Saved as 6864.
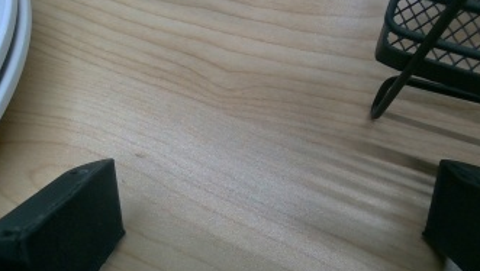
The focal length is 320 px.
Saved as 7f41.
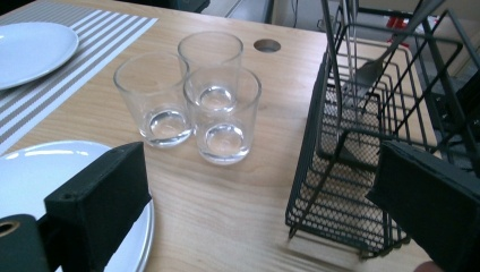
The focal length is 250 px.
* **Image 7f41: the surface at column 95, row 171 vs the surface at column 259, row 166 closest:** surface at column 95, row 171
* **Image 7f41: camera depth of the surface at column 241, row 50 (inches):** 11
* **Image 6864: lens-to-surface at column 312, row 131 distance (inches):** 4
